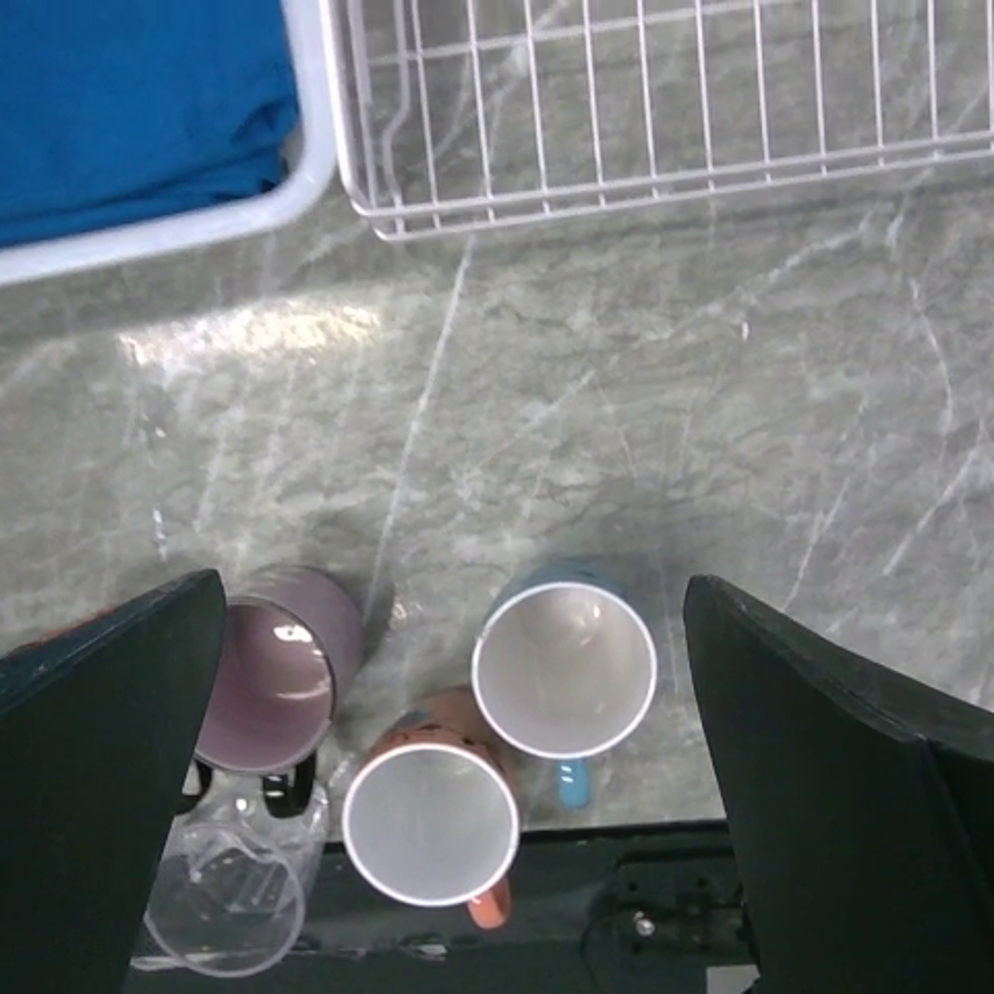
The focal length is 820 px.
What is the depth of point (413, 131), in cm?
43.4
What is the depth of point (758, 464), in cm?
44.6
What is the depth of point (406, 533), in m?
0.462
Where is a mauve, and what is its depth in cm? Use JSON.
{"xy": [280, 663], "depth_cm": 47.5}
